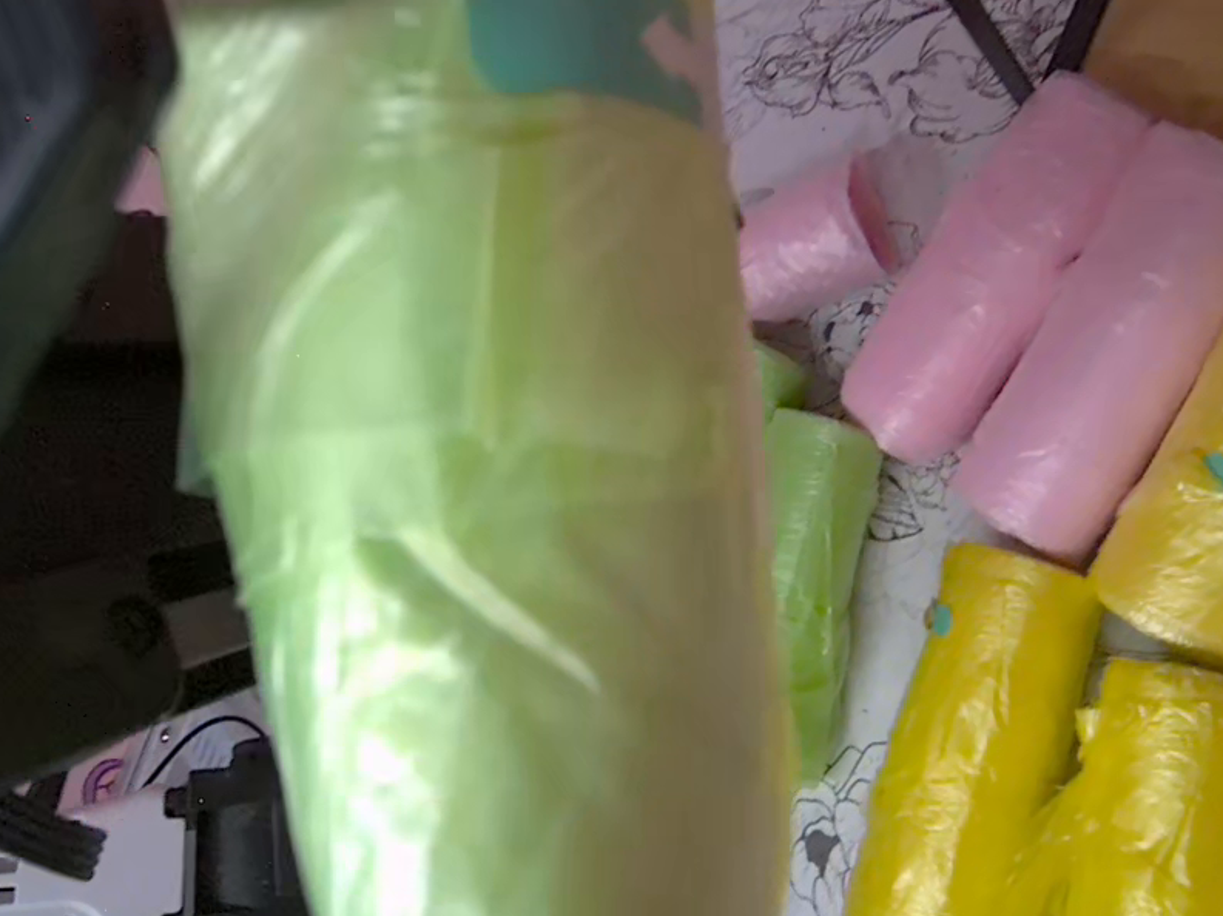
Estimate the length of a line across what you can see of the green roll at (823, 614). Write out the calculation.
Physical size: about 13.1 cm
Opposite edges: (823, 418), (823, 771)
Size in the image = 771 - 418 = 353 px
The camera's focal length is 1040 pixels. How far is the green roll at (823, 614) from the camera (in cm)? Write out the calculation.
Distance = focal length * physical size / size in the image = 1040 * 13.1 / 353 = 38.6 cm
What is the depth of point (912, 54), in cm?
48.2
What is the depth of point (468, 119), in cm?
7.1
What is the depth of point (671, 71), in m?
0.08
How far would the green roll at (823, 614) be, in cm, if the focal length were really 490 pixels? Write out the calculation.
Distance = focal length * physical size / size in the image = 490 * 13.1 / 353 = 18.2 cm
